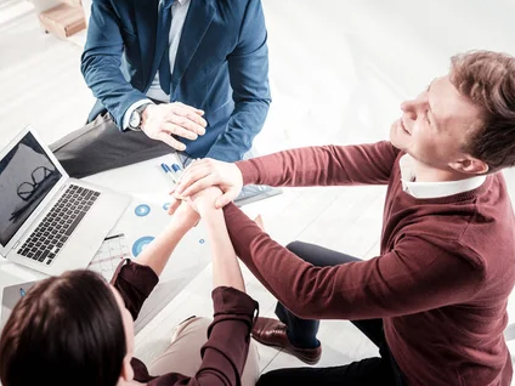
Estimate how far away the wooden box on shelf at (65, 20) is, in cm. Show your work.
Opposite edges: (39, 20), (85, 20)
Actual span ~ 36.9 cm
Span in pixels = 85 - 39 = 46 px
Focal length ~ 470 px
Depth = focal length * actual span / span in pixels = 470 * 36.9 / 46 = 377.0 cm
